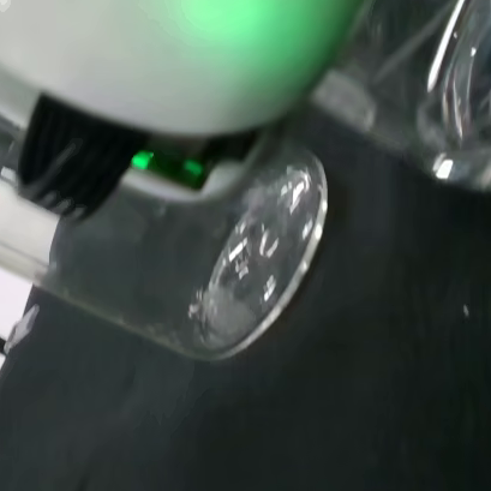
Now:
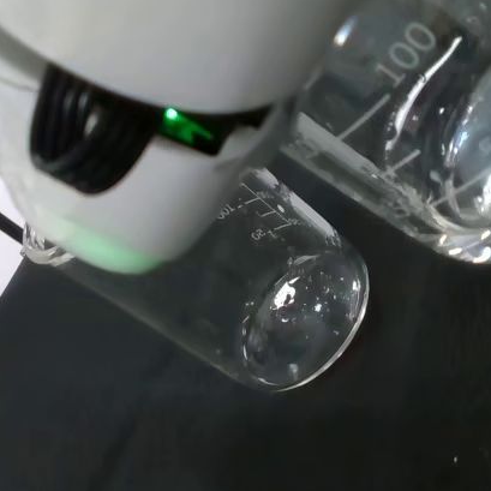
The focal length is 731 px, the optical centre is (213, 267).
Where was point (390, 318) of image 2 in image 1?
[357, 214]
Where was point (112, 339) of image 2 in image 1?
[75, 391]
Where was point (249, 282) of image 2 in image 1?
[169, 222]
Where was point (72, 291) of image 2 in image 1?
[42, 362]
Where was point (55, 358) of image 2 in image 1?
[24, 438]
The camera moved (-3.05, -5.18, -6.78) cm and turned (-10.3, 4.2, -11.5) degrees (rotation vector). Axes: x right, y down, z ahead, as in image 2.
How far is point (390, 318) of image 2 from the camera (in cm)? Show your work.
Match in image 1: (357, 214)
Lens distortion: small
With the camera's turn undone = (357, 214) rotated by (10.3, -4.2, 11.5) degrees = (326, 106)
Parallax in y = 106 − 318 = -212 px
Pixels from centre = 106 − 267 = -161 px
Depth = (focal length × move down − pixels from centre × move ahead) / parallax = (731 × (-5.18) − (-161) × (-6.78)) / (-212) = (-3786.58 − 1091.58) / (-212) = -4878.16 / (-212) = 23.0 cm
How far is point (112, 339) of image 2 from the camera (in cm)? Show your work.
Match in image 1: (75, 391)
Lens distortion: small
With the camera's turn undone = (75, 391) rotated by (10.3, -4.2, 11.5) degrees = (12, 225)
Parallax in y = 225 − 339 = -114 px
Pixels from centre = 225 − 267 = -42 px
Depth = (focal length × move down − pixels from centre × move ahead) / parallax = (731 × (-5.18) − (-42) × (-6.78)) / (-114) = (-3786.58 − 284.76) / (-114) = -4071.34 / (-114) = 35.7 cm
